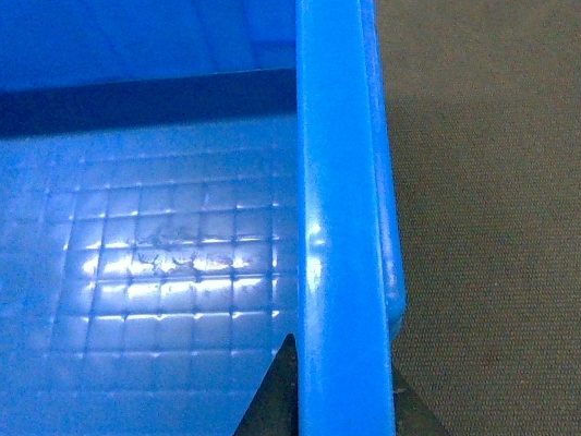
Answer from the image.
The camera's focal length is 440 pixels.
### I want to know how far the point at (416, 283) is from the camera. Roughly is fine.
approximately 25 cm

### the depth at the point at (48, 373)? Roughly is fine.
approximately 24 cm

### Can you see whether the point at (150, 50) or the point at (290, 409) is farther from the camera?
the point at (150, 50)

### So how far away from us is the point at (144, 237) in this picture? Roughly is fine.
approximately 26 cm

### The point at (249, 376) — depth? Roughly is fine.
approximately 22 cm

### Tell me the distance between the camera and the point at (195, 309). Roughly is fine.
approximately 24 cm

